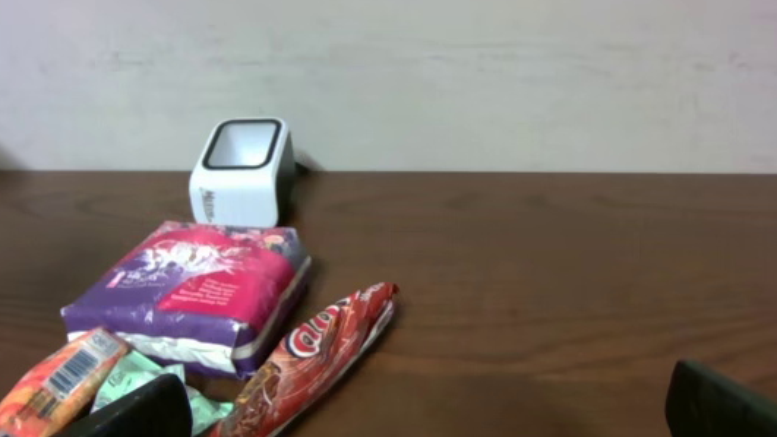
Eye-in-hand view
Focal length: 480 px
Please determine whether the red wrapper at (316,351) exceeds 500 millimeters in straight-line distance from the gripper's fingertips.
nope
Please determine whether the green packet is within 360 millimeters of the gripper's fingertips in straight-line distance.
yep
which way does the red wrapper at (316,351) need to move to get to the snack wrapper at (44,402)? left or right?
left
